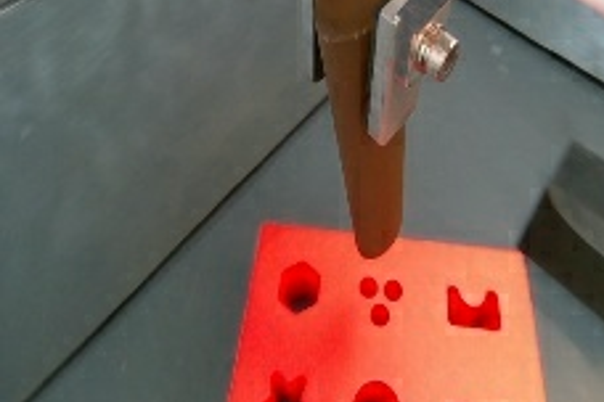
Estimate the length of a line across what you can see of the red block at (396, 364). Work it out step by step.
Physical span ≈ 22.7 cm
Opposite edges: (237, 364), (539, 364)
Span in pixels = 539 - 237 = 302 px
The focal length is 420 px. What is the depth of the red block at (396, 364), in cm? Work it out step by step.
Distance = focal length * physical span / span in pixels = 420 * 22.7 / 302 = 31.6 cm
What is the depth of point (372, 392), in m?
0.315
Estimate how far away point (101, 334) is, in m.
0.376
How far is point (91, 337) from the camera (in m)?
0.375
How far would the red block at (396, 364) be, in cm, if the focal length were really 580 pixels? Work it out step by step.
Distance = focal length * physical span / span in pixels = 580 * 22.7 / 302 = 43.6 cm
